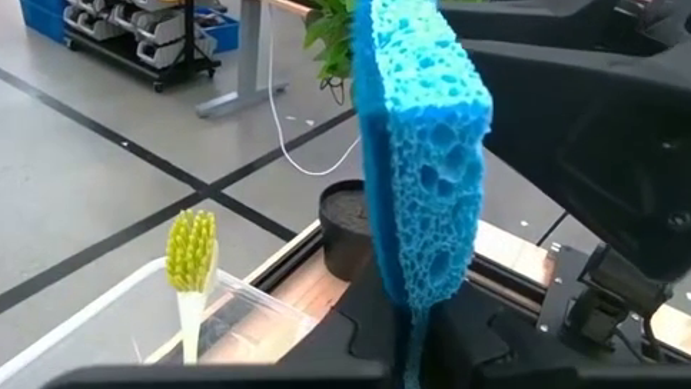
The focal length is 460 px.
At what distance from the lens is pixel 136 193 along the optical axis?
6.815ft

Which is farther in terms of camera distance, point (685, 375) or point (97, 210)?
point (97, 210)

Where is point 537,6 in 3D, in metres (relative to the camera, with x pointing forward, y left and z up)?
(0.127, -0.054, 0.053)

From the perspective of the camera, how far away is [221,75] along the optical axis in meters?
3.221

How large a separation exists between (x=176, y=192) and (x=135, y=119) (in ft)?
2.389

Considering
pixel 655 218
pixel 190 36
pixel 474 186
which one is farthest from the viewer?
pixel 190 36

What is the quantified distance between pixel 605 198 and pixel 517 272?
0.595 meters

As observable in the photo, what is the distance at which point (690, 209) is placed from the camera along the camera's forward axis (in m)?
0.109

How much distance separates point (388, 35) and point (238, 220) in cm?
202.3

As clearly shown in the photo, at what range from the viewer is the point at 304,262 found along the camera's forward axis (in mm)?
632

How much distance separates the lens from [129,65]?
2885 millimetres

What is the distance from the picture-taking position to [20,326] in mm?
1455

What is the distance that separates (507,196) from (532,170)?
260.7 centimetres

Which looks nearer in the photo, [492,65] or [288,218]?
[492,65]

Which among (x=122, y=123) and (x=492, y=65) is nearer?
(x=492, y=65)

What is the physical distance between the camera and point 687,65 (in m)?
0.097

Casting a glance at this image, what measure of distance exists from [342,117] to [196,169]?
42.07 inches

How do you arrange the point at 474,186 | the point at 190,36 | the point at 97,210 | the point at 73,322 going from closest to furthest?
1. the point at 474,186
2. the point at 73,322
3. the point at 97,210
4. the point at 190,36

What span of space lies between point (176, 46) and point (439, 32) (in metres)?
3.121

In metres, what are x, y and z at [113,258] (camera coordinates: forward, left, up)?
(1.748, 0.861, -0.237)

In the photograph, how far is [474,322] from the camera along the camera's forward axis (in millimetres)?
69

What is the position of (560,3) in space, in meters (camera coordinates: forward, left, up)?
(0.130, -0.062, 0.055)

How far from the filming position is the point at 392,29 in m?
0.081
